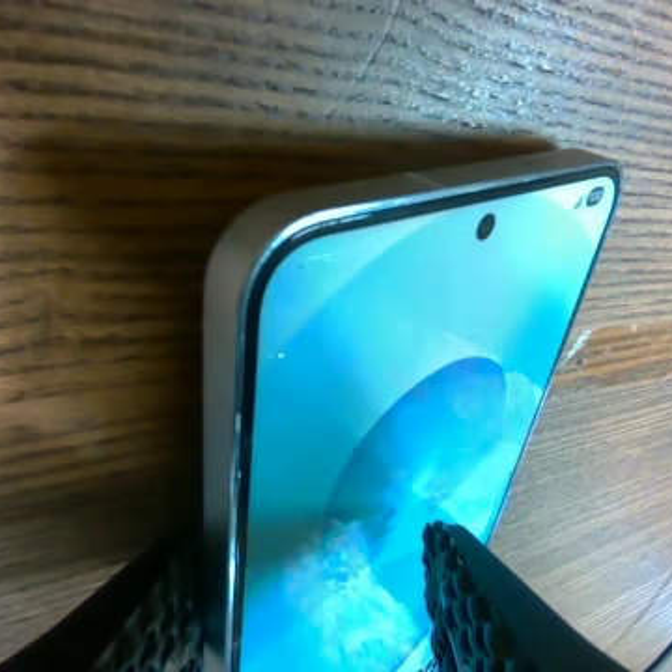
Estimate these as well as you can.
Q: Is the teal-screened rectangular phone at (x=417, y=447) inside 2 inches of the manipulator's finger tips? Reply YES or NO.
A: YES.
